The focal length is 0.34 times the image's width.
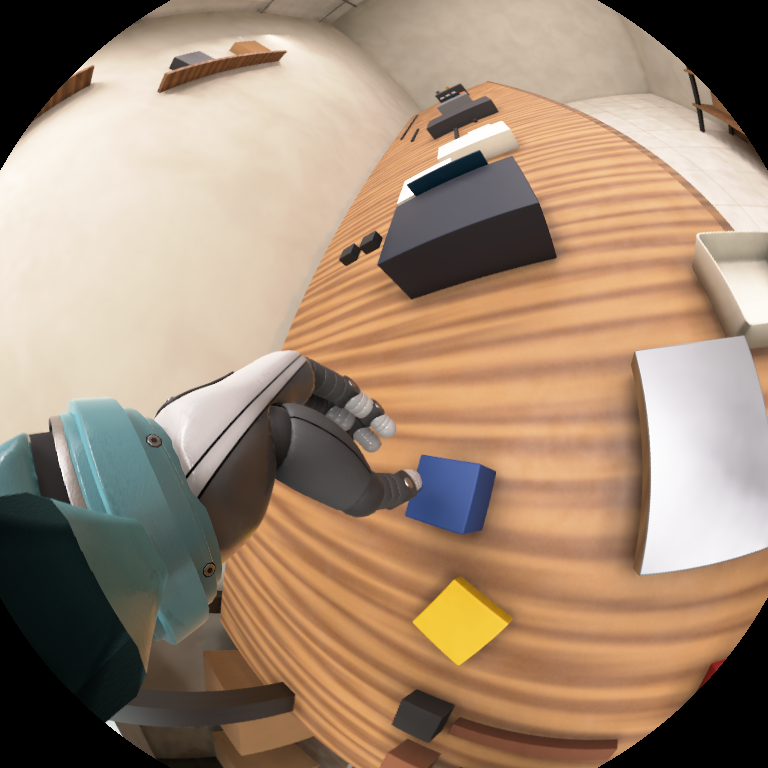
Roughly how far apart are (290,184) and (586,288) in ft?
3.589

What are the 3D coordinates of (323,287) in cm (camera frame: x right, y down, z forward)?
(-17.2, -27.5, 70.8)

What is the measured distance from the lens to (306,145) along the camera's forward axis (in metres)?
0.872

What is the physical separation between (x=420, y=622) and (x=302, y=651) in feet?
0.851

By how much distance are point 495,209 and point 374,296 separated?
298 mm

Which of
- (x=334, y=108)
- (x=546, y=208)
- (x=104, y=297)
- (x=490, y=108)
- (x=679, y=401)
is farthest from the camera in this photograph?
(x=334, y=108)

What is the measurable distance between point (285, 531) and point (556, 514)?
41.0 cm

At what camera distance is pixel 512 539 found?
0.190 meters

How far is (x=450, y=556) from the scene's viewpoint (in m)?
0.218

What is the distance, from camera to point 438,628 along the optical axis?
0.556ft

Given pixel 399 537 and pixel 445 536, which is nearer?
pixel 445 536

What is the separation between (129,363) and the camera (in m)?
0.421

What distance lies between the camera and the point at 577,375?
0.689 feet

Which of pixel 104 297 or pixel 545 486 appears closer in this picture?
pixel 545 486

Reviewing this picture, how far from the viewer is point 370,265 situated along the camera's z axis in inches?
22.72

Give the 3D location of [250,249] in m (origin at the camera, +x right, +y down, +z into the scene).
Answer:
(-0.425, -0.428, 0.694)

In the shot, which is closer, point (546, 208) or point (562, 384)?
point (562, 384)

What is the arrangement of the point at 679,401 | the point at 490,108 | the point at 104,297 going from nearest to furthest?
the point at 679,401
the point at 104,297
the point at 490,108

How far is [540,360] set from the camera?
0.797 ft

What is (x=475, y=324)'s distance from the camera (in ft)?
1.043

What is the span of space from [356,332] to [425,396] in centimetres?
22.3

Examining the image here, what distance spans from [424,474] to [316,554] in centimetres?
23.9

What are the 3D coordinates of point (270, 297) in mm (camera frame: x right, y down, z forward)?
(-356, -271, 748)
